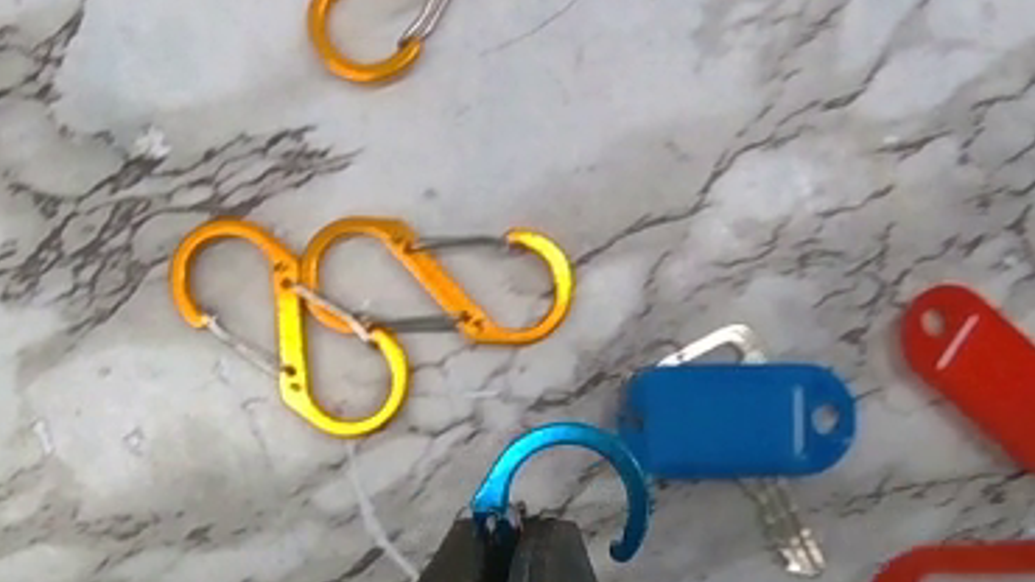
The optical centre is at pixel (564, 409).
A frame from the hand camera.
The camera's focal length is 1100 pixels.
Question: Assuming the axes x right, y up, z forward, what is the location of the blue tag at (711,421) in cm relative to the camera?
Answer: (2.9, -0.2, 21.2)

